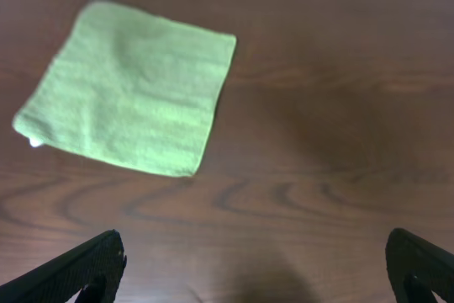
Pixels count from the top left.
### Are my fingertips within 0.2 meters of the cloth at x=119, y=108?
No.

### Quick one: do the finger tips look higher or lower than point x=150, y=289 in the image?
Higher.

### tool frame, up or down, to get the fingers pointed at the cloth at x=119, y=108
Down.

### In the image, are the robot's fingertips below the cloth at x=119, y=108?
Yes.

